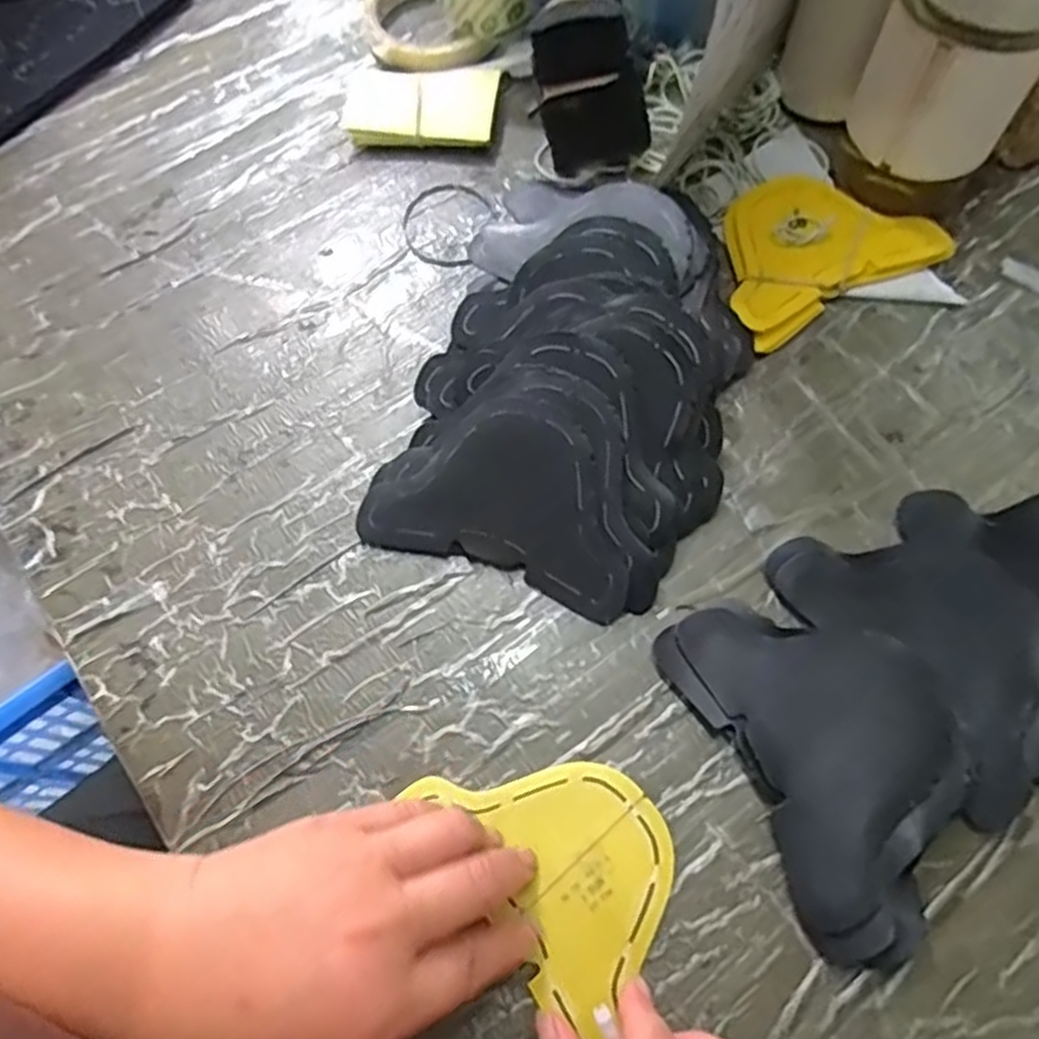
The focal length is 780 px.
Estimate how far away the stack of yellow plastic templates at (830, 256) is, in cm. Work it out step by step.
Edges: (745, 328), (938, 224)
Real size ≈ 12.7 cm
Apparent size = √((938 - 745)² + (328 - 224)²) = 219 px
Distance = focal length · real size / apparent size = 780 · 12.7 / 219 = 45.2 cm
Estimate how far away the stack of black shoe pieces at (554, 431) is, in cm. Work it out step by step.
Edges: (674, 194), (537, 590)
Real size ≈ 21.5 cm
Apparent size = √((674 - 537)² + (590 - 194)²) = 419 px
Distance = focal length · real size / apparent size = 780 · 21.5 / 419 = 40.0 cm
